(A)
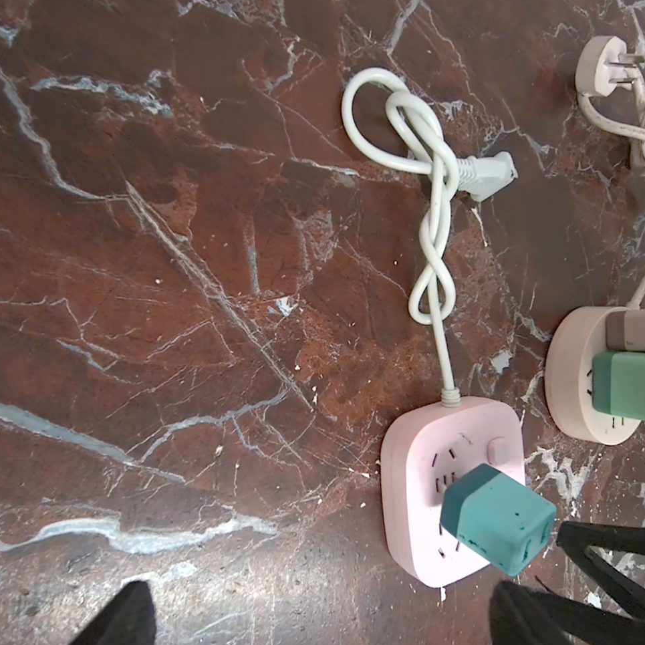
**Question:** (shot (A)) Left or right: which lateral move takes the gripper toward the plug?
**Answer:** right

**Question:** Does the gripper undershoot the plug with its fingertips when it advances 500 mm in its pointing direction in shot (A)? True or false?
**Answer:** false

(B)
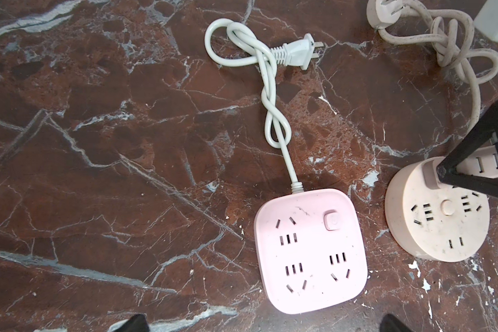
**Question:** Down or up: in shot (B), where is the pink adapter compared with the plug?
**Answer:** down

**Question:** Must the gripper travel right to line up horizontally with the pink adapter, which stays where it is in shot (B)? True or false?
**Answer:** true

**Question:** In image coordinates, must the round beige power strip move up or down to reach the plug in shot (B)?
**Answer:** up

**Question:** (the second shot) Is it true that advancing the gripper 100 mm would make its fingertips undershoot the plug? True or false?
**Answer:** true

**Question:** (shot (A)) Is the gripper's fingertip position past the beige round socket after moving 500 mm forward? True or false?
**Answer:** true

